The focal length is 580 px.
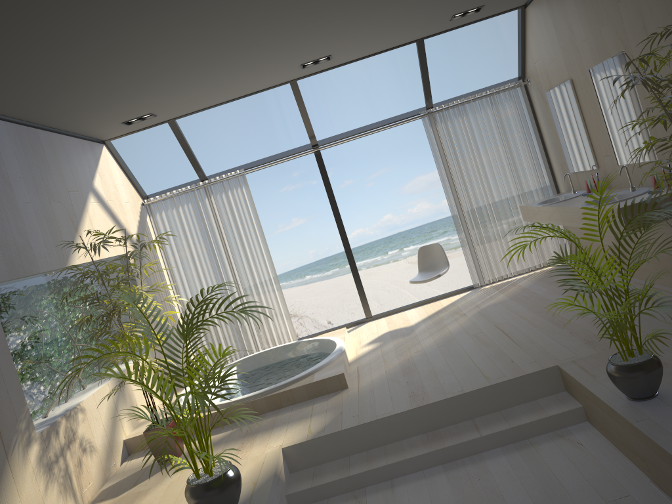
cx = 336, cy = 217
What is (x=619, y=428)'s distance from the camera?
2.88m

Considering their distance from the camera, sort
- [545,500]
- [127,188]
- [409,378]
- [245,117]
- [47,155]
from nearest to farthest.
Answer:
[545,500] < [409,378] < [47,155] < [127,188] < [245,117]

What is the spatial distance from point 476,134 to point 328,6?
2933 mm

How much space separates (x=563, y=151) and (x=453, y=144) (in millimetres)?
1147

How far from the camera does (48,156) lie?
15.7 ft

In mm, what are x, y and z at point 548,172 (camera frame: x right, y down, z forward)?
(2367, -500, 6477)

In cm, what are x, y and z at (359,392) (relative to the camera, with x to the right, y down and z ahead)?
(18, 131, 434)

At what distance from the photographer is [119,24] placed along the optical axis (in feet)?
11.0

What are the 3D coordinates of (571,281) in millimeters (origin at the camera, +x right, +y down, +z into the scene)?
(1230, 335, 3038)

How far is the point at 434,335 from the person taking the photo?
525 cm

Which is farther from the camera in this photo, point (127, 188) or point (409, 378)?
point (127, 188)

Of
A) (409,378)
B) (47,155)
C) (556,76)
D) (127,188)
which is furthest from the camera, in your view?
(127,188)

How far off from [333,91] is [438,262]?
37.4 feet

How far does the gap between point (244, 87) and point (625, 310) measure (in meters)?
4.04

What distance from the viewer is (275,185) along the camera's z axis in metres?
16.8

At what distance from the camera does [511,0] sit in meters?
5.56

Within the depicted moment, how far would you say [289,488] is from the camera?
3521mm

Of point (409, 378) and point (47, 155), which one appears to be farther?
point (47, 155)

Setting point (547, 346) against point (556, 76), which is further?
point (556, 76)

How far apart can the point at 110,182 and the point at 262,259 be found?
1823 millimetres

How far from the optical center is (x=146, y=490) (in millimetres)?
3736

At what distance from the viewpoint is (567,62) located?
536cm

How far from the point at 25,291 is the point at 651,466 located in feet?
12.7
